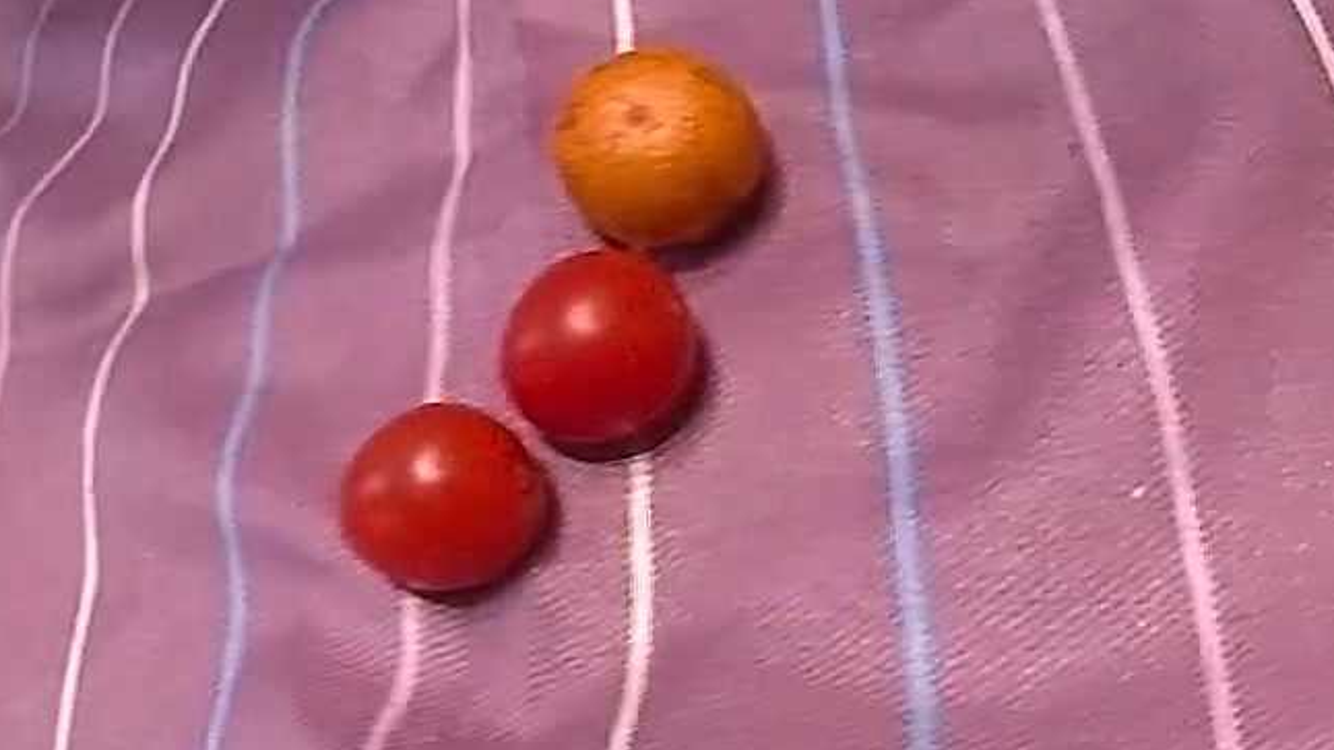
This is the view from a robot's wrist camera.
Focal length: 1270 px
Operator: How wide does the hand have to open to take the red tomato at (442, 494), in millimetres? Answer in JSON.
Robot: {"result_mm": 32}
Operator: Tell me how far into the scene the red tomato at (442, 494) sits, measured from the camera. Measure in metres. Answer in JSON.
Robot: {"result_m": 0.197}
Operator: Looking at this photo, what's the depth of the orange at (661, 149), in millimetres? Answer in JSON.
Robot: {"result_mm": 203}
